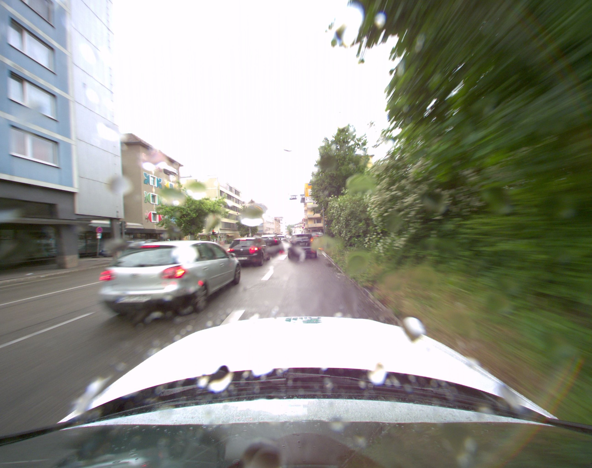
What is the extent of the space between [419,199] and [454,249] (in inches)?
45.3

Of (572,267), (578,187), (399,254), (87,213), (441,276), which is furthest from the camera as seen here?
(87,213)

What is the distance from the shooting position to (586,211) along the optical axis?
6.39 ft

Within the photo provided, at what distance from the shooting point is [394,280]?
15.2ft

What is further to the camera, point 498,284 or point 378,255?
point 378,255

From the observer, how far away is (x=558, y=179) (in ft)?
7.04

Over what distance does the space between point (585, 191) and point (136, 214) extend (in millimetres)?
39088

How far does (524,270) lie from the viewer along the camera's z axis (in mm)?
2357

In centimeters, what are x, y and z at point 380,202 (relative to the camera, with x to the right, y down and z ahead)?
(196, -72, 540)

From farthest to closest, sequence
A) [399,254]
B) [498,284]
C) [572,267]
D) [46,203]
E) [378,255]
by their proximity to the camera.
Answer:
[46,203] → [378,255] → [399,254] → [498,284] → [572,267]

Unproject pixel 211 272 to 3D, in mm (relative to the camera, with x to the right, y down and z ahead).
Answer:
(-1709, 762, 4274)

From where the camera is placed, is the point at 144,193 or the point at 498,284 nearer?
the point at 498,284

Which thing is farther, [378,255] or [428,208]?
[378,255]

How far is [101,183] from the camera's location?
1582 centimetres

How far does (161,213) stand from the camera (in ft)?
94.8

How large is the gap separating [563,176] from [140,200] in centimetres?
3877

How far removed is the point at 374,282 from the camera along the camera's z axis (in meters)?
5.87

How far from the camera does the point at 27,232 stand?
17512 mm

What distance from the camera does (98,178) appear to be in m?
15.7

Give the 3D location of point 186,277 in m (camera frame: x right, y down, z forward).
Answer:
(-2.10, 0.83, 4.10)

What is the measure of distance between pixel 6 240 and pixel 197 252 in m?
18.9

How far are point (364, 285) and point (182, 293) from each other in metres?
4.24

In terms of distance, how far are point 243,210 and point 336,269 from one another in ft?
226
